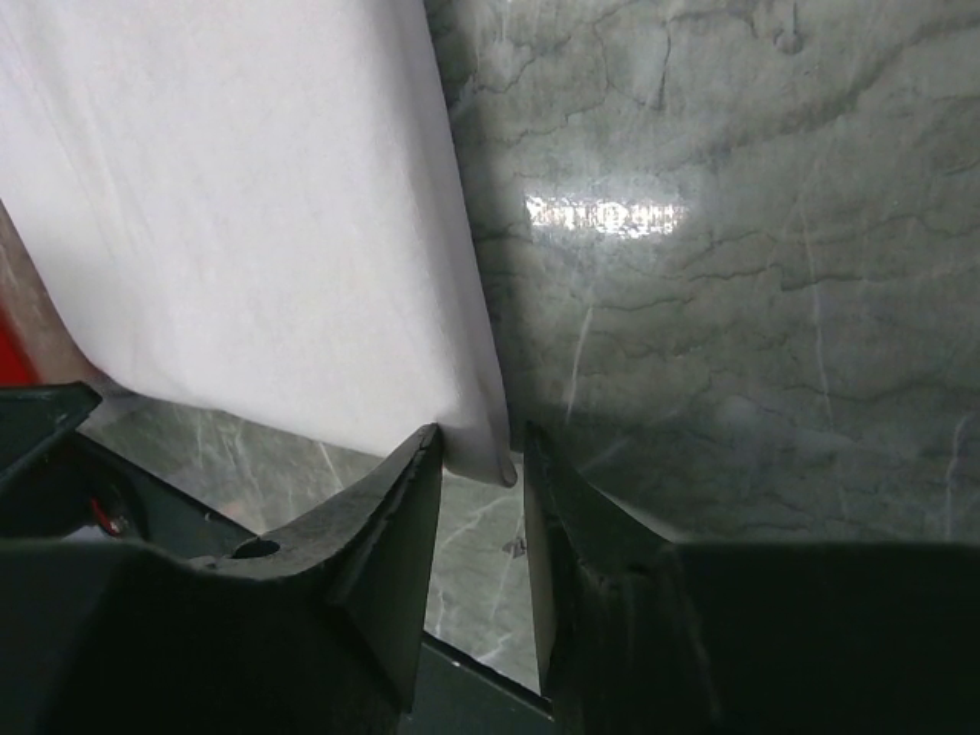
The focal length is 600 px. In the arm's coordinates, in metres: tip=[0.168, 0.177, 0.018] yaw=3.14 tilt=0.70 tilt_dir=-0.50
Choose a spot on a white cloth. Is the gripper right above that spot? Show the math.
White cloth: at (230, 176)
Going straight down, the gripper lands at: (480, 439)
Offset right in the picture ~ -0.074 m
Offset up in the picture ~ 0.055 m
Picture right, in the arm's axes = (cos(yaw), sin(yaw)) = (cos(3.14), sin(3.14)) = (-1.000, 0.002)
Picture up, in the arm's axes = (-sin(yaw), cos(yaw)) = (-0.002, -1.000)
Move = offset right * picture right + offset up * picture up = -0.074 * (-1.000, 0.002) + 0.055 * (-0.002, -1.000) = (0.074, -0.055) m
New position = tip + move = (0.168, 0.177) + (0.074, -0.055) = (0.242, 0.122) m
Length of the move = sqrt(0.074**2 + (-0.055)**2) = 0.092 m
Lined up (within 0.02 m)? 0.092 >= 0.02, so no
